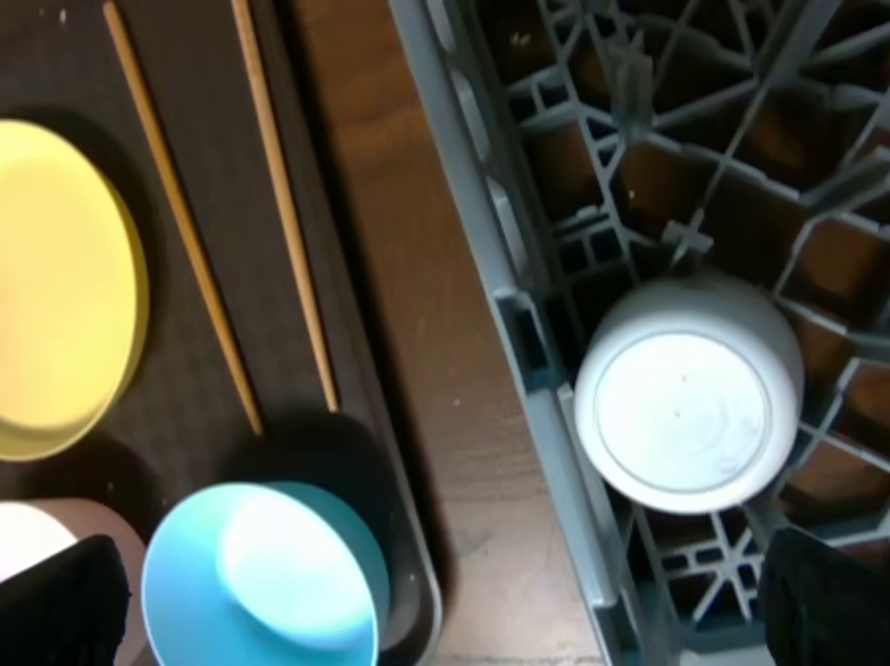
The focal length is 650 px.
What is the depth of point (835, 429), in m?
0.248
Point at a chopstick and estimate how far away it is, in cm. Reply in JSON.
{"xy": [121, 38], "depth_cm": 33.2}
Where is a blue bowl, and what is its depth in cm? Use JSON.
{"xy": [266, 593], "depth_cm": 32.9}
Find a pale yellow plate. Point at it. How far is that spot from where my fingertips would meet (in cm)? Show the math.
Where the fingertips would meet: at (428, 590), depth ≈ 9.5 cm
Pale yellow plate: at (14, 266), depth ≈ 36.5 cm
Ahead = object depth − fingertip depth = 36.5 − 9.5 = 27.0 cm
Right of the fingertips ≈ -23.7 cm
Down from the fingertips ≈ -8.5 cm
Total distance = √(ahead² + right² + down²) = √(27.0² + (-23.7)² + (-8.5)²) = 36.9 cm
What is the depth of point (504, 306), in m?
0.191
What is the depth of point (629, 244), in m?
0.254
